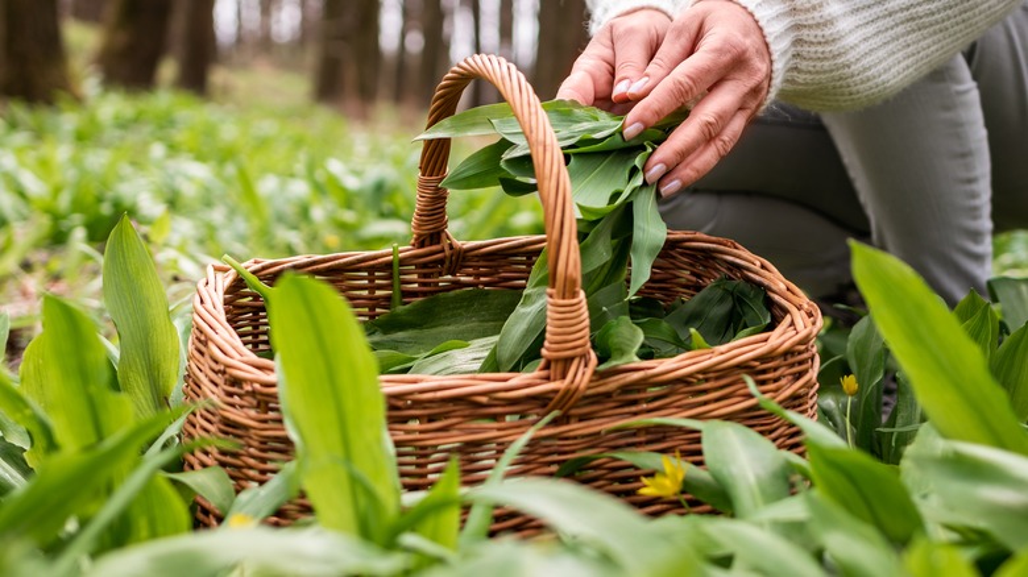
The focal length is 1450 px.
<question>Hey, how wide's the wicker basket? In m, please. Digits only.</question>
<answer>0.38</answer>
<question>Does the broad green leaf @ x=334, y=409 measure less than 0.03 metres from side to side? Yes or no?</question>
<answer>no</answer>
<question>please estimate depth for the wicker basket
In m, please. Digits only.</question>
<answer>0.85</answer>
